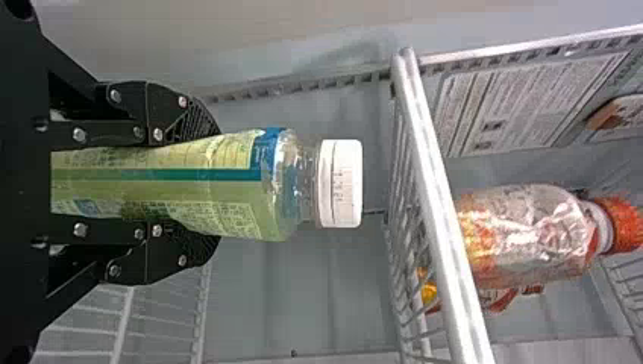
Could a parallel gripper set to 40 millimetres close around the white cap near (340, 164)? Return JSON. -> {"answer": true}
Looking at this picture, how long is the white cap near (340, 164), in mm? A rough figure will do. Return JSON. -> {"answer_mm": 38}
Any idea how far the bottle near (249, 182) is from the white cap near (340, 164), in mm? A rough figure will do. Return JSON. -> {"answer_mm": 38}
